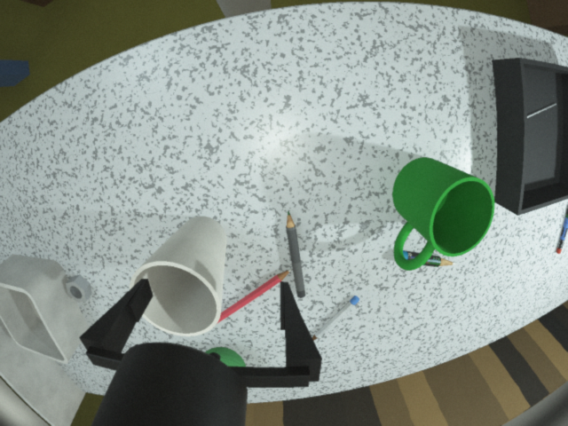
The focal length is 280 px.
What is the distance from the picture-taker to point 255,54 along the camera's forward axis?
0.21m

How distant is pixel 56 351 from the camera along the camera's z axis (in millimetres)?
275

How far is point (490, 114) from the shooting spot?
23.4 centimetres

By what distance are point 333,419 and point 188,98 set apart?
69.0 centimetres

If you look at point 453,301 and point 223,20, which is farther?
point 453,301

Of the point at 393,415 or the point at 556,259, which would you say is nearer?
the point at 556,259

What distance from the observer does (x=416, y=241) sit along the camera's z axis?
0.944ft

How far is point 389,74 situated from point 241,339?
13.67 inches

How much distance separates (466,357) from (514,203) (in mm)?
579

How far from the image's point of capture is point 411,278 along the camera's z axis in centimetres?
30.6

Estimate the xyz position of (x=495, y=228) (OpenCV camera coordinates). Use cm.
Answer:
(27.6, 2.0, 28.8)

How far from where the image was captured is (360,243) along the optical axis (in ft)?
0.93

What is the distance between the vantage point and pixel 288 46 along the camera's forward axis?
0.693 feet

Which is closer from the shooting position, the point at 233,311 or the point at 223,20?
the point at 223,20

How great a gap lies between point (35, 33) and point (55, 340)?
1487 millimetres

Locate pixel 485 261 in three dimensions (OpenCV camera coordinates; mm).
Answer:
(277, 66, 306)

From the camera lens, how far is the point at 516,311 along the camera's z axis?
0.36m
